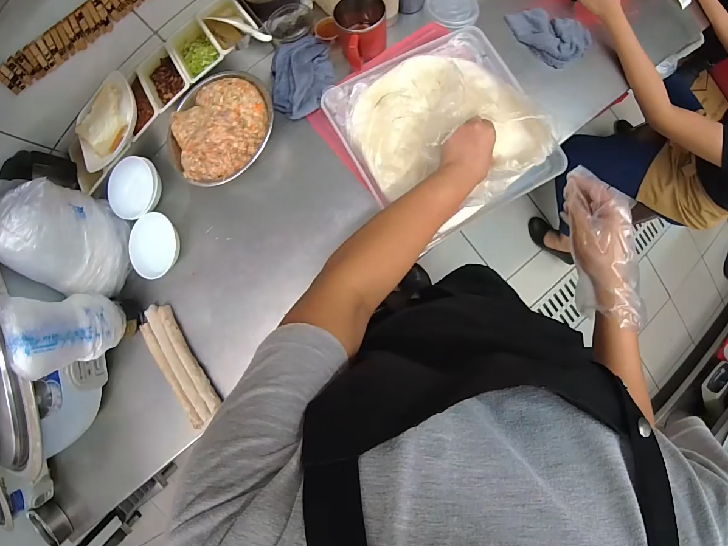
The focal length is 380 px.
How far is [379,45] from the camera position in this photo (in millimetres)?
549

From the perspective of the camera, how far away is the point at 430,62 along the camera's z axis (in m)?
0.529

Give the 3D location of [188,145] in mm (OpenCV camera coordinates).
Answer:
(-272, -184, 499)

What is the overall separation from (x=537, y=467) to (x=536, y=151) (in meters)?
0.489

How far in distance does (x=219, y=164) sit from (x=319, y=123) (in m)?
0.177

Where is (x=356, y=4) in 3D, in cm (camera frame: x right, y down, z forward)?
(-3.1, -41.1, 47.0)

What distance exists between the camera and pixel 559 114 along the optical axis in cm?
55.8

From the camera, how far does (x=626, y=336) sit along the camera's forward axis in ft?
1.069

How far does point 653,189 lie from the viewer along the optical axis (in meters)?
0.777

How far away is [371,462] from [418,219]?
27.6 centimetres

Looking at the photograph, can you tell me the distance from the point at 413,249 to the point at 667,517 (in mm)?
339

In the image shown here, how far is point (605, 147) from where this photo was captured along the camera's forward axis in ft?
4.328

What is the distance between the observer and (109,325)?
499 millimetres

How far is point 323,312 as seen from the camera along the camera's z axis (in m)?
0.309

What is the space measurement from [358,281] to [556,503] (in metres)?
0.241

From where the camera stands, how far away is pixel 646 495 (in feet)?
0.456

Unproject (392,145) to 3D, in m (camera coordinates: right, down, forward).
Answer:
(0.039, -0.191, 0.542)
